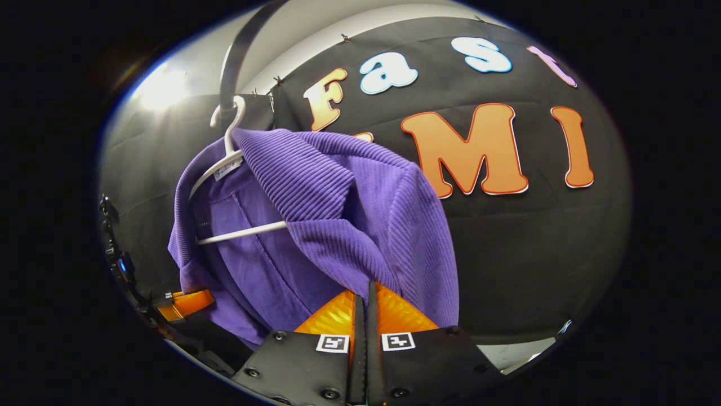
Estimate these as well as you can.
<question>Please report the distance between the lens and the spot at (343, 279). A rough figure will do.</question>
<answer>12cm</answer>
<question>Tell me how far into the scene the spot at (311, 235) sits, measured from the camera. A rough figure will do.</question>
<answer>13cm</answer>
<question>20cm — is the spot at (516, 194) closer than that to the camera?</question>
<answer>No</answer>
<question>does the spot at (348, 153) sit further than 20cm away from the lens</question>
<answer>No</answer>
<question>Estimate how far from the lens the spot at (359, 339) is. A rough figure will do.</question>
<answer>7cm</answer>
